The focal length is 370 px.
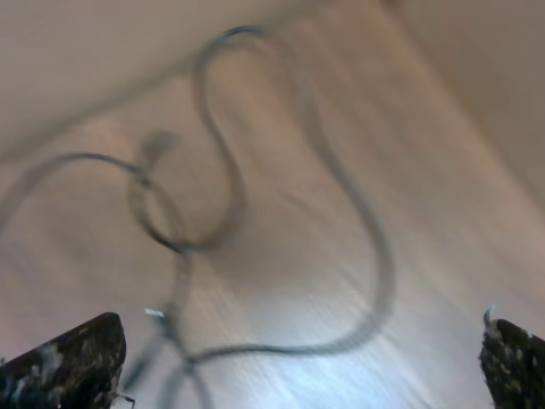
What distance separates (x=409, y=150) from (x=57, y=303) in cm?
42.5

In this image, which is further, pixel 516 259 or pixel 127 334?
pixel 516 259

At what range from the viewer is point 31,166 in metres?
0.41

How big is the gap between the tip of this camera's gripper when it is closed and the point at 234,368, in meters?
0.32

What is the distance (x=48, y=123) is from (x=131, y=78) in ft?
0.33

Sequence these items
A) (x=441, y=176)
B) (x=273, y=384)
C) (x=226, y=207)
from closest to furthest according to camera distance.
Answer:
(x=273, y=384), (x=226, y=207), (x=441, y=176)

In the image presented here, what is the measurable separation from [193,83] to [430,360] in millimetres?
422

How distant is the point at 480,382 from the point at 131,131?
0.49m

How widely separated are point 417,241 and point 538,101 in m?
0.20

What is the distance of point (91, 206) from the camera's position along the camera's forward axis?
410mm

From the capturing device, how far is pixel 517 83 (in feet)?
1.25

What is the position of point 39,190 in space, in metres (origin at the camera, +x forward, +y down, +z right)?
(0.410, -0.015, -0.244)

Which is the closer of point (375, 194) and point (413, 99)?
point (375, 194)

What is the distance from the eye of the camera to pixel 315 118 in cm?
45.3

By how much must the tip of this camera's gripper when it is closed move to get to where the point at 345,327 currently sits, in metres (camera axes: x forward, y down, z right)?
(0.301, 0.101, 0.072)

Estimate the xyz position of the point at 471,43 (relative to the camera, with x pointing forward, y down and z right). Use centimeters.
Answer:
(40.7, -18.8, 23.2)

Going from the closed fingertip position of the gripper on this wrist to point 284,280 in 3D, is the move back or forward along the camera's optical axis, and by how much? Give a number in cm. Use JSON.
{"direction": "forward", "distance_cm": 31.0}

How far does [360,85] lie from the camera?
46.9 cm

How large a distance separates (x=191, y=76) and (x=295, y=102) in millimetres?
129

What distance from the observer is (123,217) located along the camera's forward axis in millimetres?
409

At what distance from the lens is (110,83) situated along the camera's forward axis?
0.43 meters

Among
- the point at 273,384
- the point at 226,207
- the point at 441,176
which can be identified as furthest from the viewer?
the point at 441,176

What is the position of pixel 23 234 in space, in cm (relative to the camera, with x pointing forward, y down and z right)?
(39.8, 3.1, -25.2)

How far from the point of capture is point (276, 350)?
0.39m

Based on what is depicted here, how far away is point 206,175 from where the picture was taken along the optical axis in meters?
0.43

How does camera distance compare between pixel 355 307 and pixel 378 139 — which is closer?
pixel 355 307

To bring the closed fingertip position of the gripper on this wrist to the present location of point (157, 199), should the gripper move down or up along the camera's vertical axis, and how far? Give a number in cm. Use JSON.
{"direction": "up", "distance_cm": 3.9}
